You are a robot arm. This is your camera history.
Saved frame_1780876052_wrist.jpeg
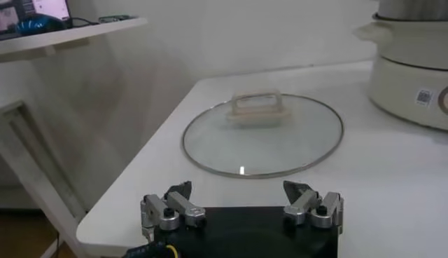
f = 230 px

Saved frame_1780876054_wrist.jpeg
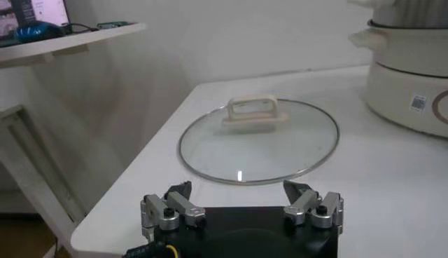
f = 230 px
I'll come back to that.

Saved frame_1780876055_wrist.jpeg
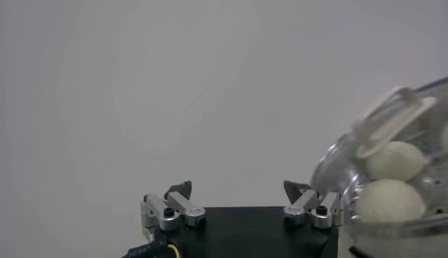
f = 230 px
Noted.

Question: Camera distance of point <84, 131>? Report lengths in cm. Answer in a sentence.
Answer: The distance between the lens and point <84, 131> is 58.5 cm.

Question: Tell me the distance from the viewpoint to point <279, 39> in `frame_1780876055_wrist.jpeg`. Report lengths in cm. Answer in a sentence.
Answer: The camera depth at point <279, 39> in `frame_1780876055_wrist.jpeg` is 59.7 cm.

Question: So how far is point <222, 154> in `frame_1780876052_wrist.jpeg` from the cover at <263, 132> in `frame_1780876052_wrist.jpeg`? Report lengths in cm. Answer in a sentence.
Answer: The cover at <263, 132> in `frame_1780876052_wrist.jpeg` lies at a distance from point <222, 154> in `frame_1780876052_wrist.jpeg` of about 8.8 cm.

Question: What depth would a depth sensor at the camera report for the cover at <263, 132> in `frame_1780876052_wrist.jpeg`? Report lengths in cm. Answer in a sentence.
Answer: Looking through the camera, the cover at <263, 132> in `frame_1780876052_wrist.jpeg` is about 40.1 cm away.

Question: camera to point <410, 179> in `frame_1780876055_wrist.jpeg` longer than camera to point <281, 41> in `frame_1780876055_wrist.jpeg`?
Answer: no

